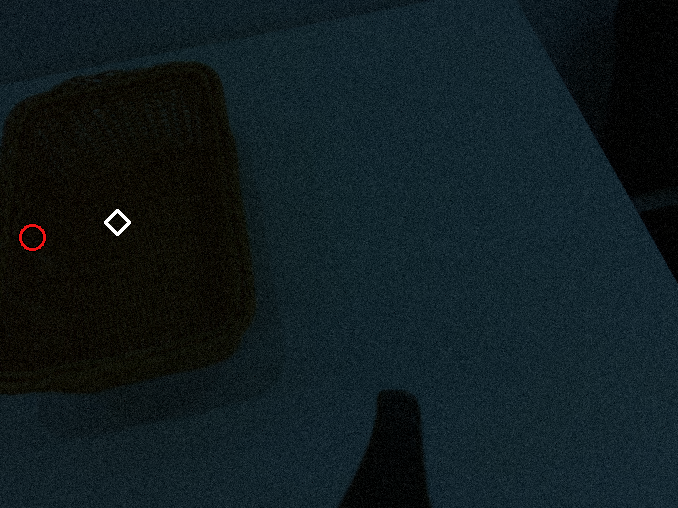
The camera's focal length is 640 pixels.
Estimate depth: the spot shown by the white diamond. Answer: About 600 mm
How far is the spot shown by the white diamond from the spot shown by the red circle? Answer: About 79 mm
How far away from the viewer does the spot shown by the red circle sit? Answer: About 542 mm
